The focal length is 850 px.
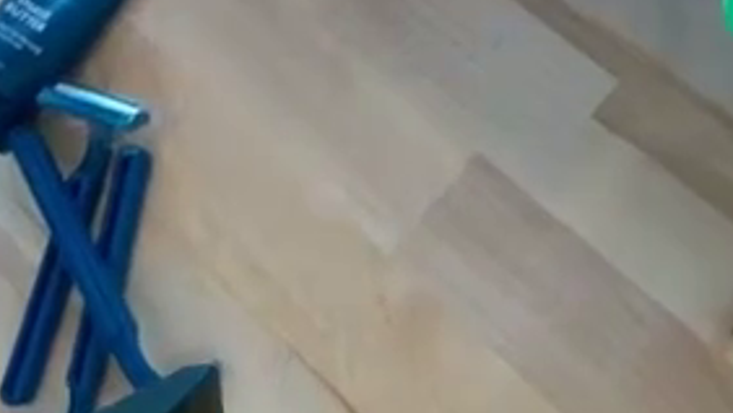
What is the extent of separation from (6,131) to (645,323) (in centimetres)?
22.4

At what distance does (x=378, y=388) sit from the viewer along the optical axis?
0.268 m

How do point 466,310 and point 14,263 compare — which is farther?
point 14,263

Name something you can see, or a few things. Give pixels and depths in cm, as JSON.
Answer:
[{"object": "table", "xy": [393, 323], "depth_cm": 26.9}]

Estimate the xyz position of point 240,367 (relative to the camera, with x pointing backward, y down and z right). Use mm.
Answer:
(-285, 54, -42)

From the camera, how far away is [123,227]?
29.8 cm

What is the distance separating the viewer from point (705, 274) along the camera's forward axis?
0.780 feet

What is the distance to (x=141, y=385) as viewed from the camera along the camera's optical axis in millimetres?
284

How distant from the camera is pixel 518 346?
25.4 cm

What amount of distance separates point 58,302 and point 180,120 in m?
0.078

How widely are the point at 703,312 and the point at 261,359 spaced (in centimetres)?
14.2

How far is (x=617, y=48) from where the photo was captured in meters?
0.255

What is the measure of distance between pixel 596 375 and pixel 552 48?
0.332 feet

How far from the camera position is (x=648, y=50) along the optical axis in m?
0.252

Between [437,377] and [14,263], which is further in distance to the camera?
[14,263]

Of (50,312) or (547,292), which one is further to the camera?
(50,312)

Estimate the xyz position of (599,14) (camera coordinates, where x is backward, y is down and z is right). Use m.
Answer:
(-0.258, -0.059, 0.072)

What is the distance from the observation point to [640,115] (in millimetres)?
250
